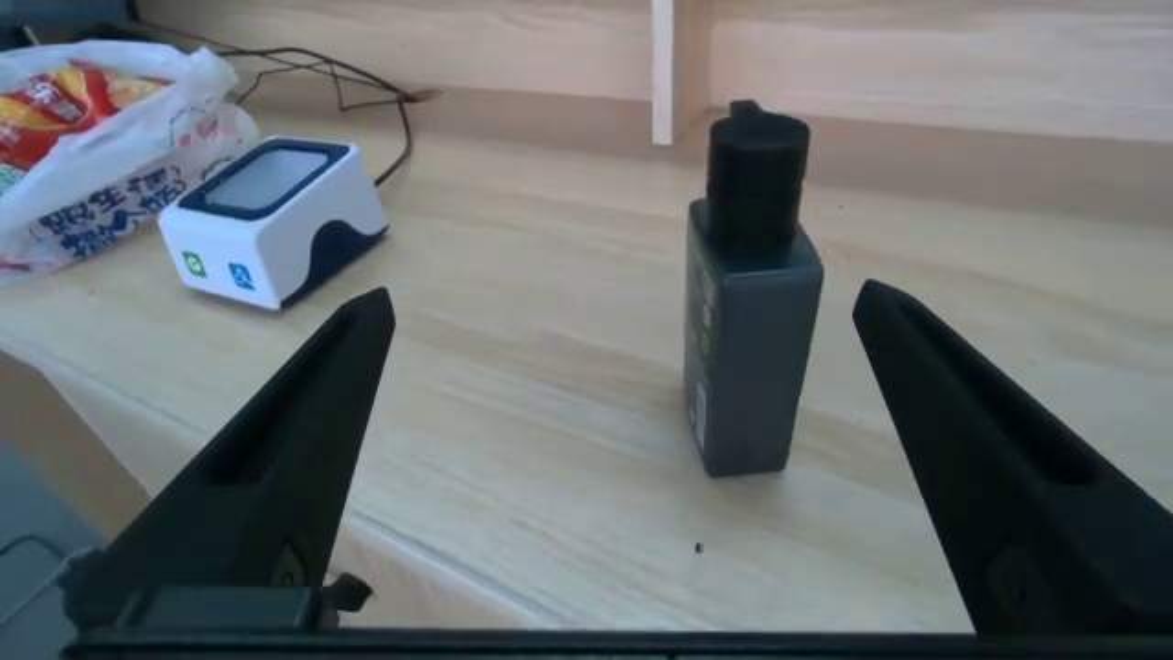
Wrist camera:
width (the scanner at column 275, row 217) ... 147 millimeters
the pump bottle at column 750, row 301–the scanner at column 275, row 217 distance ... 303 millimeters
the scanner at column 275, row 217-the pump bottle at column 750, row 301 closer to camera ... the pump bottle
